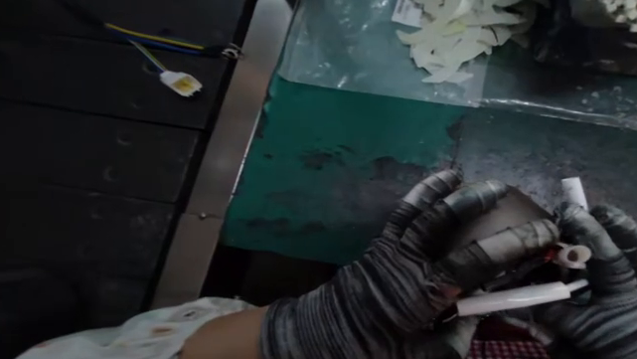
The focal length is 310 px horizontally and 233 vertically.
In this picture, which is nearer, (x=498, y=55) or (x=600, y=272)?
(x=600, y=272)

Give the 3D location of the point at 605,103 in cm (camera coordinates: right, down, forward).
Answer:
(26.8, -10.4, 24.4)

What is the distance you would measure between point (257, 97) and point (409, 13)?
0.187 m

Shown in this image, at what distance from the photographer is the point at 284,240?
1.061 ft

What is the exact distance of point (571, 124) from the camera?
0.253m

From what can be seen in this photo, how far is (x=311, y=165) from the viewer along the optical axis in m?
0.331

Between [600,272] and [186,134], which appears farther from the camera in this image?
[186,134]

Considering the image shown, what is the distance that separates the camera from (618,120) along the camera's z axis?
236mm

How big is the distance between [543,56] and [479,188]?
23.7 cm

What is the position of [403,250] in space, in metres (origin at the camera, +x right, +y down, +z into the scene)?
(0.044, 0.050, 0.158)

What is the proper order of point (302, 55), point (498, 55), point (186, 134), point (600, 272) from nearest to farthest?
point (600, 272)
point (498, 55)
point (302, 55)
point (186, 134)

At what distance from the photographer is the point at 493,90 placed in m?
0.285

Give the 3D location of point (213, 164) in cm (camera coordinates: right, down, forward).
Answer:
(-9.4, -1.6, 37.3)

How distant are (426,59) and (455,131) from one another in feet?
0.319

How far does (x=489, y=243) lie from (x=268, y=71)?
319 mm

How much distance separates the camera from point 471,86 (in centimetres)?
29.1

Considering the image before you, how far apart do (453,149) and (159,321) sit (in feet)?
0.928

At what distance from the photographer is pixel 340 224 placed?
30.7 centimetres

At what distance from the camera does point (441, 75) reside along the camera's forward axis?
30.2 centimetres

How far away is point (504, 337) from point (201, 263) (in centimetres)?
31.6

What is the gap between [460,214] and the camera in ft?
0.501

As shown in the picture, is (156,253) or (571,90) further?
(156,253)

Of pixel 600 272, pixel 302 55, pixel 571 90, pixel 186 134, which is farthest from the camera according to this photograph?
pixel 186 134
